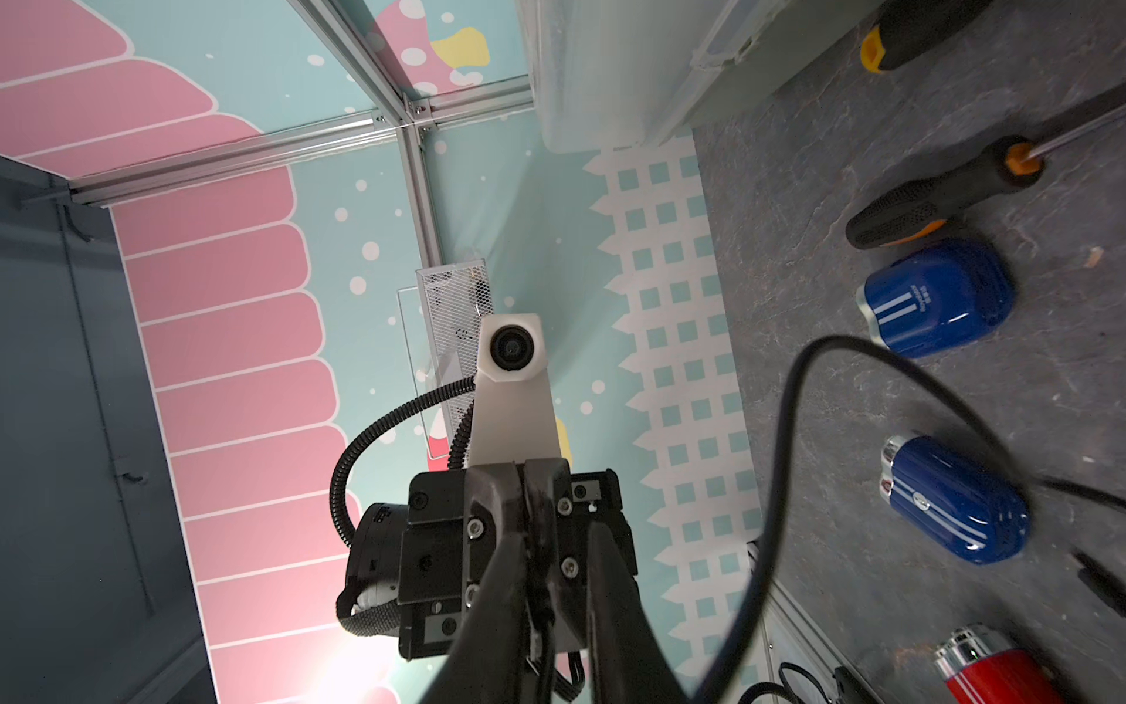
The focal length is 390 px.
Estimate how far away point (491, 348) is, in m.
0.208
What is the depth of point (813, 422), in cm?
40.3
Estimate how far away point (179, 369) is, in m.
0.667
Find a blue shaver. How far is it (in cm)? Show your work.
Location: (959, 502)
Endpoints: (929, 535), (974, 462)
Size in the image = √((974 - 929)² + (535 - 462)²) = 86 px
Real size ≈ 5.0 cm
Distance = focal length · real size / size in the image = 390 · 5.0 / 86 = 22.7 cm
